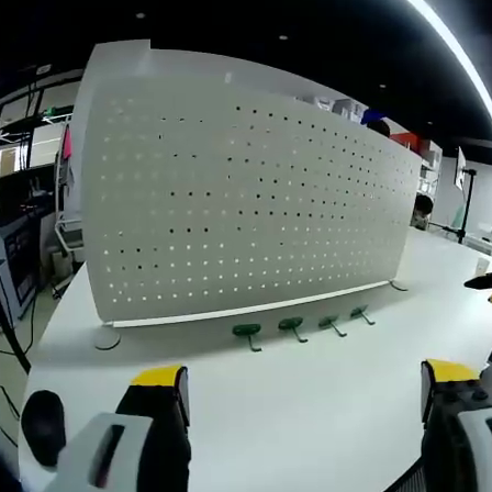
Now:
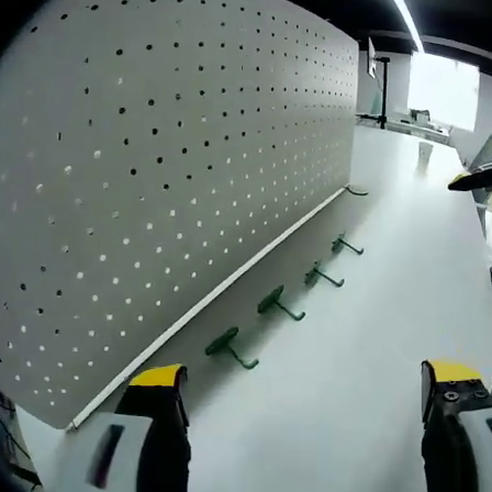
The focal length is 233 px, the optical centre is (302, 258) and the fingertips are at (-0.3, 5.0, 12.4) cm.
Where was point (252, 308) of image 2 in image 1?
[274, 323]
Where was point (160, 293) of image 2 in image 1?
[210, 288]
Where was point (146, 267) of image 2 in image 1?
[209, 267]
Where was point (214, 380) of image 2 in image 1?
[228, 348]
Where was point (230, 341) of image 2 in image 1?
[251, 333]
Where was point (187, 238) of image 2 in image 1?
[241, 264]
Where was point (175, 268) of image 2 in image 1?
[225, 278]
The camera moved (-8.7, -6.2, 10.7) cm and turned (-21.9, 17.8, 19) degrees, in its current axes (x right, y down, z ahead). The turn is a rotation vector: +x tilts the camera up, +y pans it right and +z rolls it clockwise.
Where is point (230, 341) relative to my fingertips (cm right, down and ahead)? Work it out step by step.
Match in image 1: (251, 333)
Lens distortion: small
With the camera's turn undone = (251, 333) rotated by (21.9, -17.8, -19) degrees = (189, 271)
Parallax in y = 271 − 341 = -70 px
Pixels from centre = 271 − 258 = 13 px
Depth = (focal length × move down − pixels from centre × move ahead) ÷ parallax = (233 × (-6.2) − 13 × 10.7) ÷ (-70) = (-1444.6 − 139.1) ÷ (-70) = -1583.7 ÷ (-70) = 22.6 cm
Right of the camera ≈ -7.6 cm
Down from the camera ≈ 8.7 cm
From the fingertips = (right, down, depth) − fingertips = (-7.6, 8.7, 22.6) − (-0.3, 5.0, 12.4) = (-7.3, 3.7, 10.2) cm
Would the fingertips close on that exact spot? no
